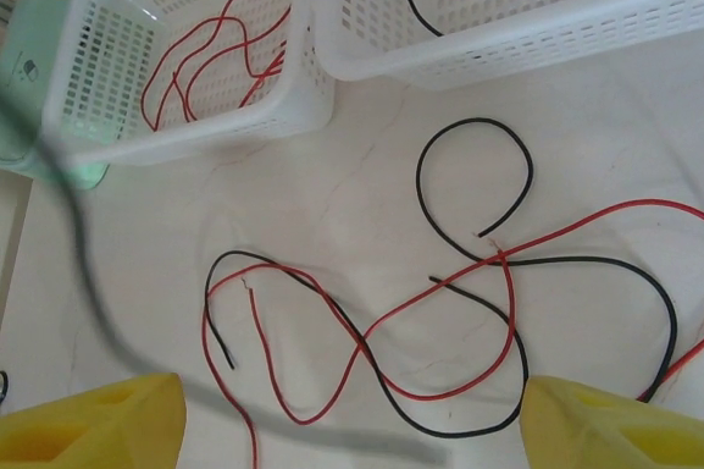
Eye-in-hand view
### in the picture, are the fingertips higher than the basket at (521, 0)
no

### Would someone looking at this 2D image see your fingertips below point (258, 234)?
yes

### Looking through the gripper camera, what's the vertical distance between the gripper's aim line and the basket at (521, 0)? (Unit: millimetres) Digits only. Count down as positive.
-63

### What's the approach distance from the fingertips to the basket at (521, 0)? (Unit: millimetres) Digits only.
321

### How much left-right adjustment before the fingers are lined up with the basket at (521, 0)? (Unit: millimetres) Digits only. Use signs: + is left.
-125

